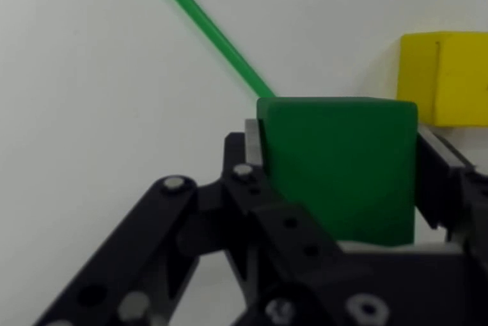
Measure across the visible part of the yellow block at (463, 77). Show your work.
Real size ~ 4.8 cm
Opposite edges: (462, 125), (465, 32)
Apparent size = sqrt((465 - 462)**2 + (125 - 32)**2) = 93 px
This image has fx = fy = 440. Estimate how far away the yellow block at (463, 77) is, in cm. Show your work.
Depth = focal length * real size / apparent size = 440 * 4.8 / 93 = 22.7 cm
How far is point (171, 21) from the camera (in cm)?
26.2
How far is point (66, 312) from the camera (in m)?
0.08
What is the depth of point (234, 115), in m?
0.27
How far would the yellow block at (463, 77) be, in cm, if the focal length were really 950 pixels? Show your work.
Depth = focal length * real size / apparent size = 950 * 4.8 / 93 = 49.0 cm
